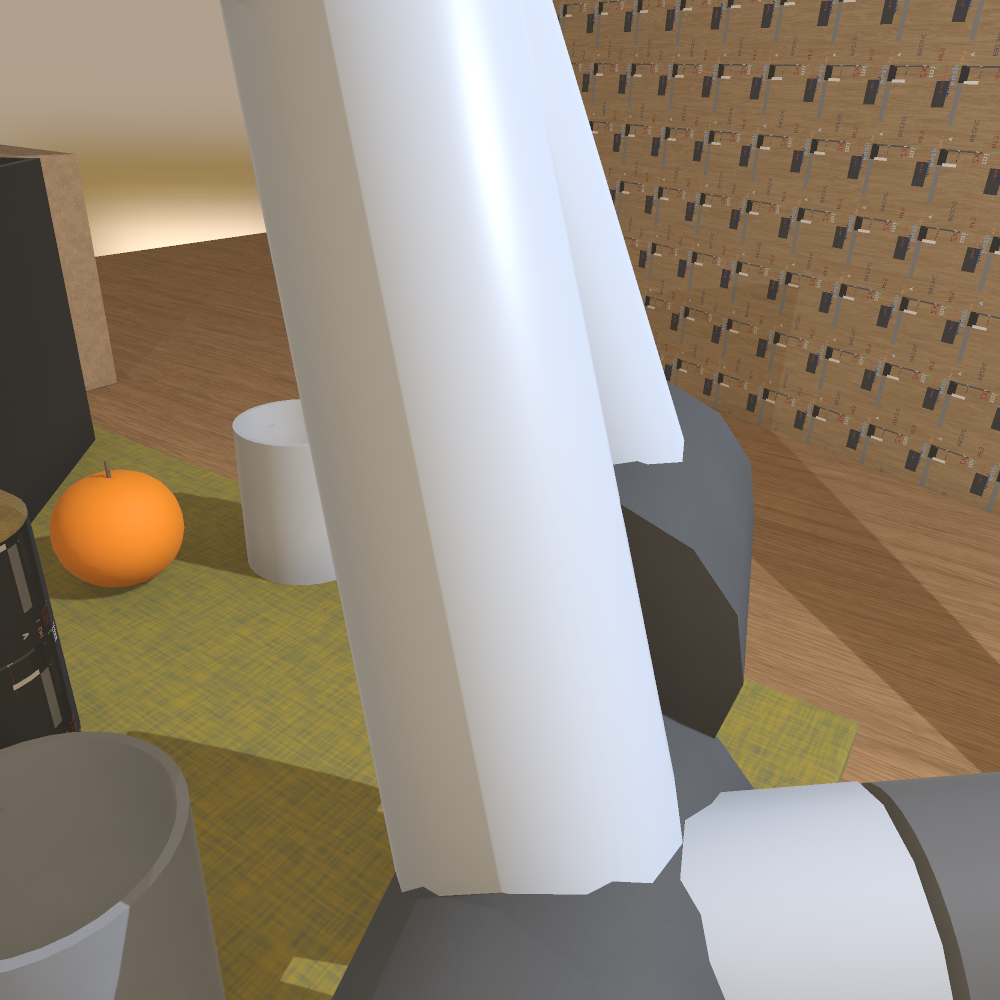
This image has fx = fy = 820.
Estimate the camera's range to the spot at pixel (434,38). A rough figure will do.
148 mm.

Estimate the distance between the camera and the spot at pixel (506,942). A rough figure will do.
140 mm.

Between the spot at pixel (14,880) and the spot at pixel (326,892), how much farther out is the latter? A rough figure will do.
71 mm.

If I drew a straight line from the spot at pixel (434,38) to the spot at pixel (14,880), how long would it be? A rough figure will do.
255 mm.

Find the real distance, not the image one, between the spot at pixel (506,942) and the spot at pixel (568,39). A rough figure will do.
3566 mm.

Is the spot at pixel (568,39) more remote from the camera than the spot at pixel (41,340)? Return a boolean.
True

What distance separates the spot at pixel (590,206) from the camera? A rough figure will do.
187 mm.

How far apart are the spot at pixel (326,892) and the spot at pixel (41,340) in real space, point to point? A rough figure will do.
461 mm.

